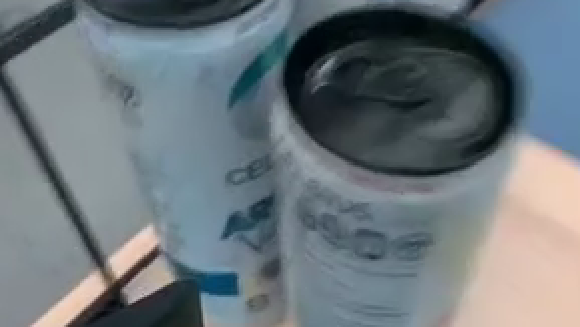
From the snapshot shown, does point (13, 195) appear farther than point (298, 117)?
Yes

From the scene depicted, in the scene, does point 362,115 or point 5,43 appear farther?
point 5,43

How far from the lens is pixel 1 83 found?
0.21 metres

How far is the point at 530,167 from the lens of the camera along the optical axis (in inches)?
13.08

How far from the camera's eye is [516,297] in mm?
281

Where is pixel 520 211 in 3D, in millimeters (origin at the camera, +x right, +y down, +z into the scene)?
(115, 24, 313)

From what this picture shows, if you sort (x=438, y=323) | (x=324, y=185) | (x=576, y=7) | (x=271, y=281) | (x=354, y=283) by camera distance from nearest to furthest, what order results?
(x=324, y=185), (x=354, y=283), (x=438, y=323), (x=271, y=281), (x=576, y=7)

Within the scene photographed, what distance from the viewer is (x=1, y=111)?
60.22 inches

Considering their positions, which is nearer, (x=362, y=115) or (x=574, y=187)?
(x=362, y=115)

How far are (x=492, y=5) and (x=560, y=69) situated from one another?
8.9cm

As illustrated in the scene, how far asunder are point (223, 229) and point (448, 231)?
0.09 metres

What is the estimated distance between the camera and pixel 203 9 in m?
0.17

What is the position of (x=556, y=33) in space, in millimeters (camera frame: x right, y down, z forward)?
(208, -101, 494)

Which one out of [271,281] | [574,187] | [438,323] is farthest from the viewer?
[574,187]

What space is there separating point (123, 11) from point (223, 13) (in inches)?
1.02

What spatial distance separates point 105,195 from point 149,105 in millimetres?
1216

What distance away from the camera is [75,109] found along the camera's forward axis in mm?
1521

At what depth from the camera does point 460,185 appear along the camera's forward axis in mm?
139

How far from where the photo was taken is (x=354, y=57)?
15.4 cm

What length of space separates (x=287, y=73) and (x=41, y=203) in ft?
4.25

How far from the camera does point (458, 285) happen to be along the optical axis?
179mm

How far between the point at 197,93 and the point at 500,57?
0.254 ft

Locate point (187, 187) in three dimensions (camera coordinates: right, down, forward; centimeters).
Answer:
(-3.1, 0.8, 20.2)
